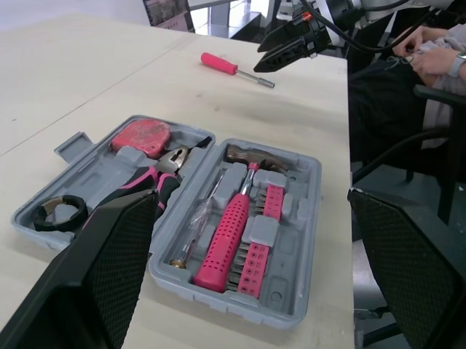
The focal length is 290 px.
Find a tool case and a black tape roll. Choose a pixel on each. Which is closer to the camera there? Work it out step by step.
Tool case: at (97, 170), depth ≈ 30.3 cm
Black tape roll: at (44, 210), depth ≈ 25.3 cm
Depths: 25.3 < 30.3
Closer to the camera: black tape roll
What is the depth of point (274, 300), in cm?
20.9
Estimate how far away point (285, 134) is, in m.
0.407
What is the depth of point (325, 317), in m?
0.211
